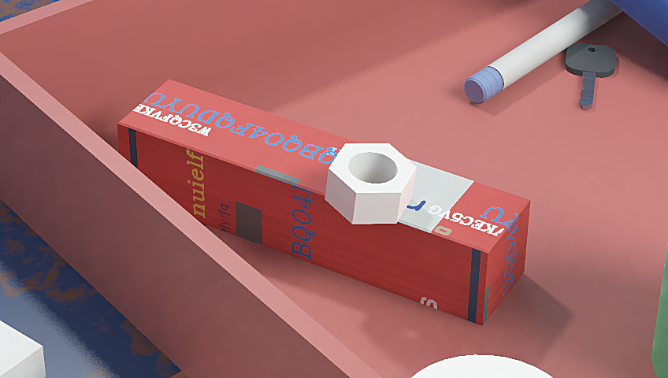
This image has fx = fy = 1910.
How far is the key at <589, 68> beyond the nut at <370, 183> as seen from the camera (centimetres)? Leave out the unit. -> 17.2
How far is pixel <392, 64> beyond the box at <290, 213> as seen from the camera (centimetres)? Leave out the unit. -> 13.8
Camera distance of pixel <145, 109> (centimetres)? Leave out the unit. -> 85.0
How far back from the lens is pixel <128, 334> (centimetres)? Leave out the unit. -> 79.6
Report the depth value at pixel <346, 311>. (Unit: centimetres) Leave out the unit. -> 80.3
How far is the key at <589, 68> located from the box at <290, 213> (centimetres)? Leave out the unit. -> 20.9
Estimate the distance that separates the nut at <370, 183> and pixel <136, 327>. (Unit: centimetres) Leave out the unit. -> 11.6
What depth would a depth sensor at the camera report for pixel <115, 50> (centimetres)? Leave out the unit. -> 88.8
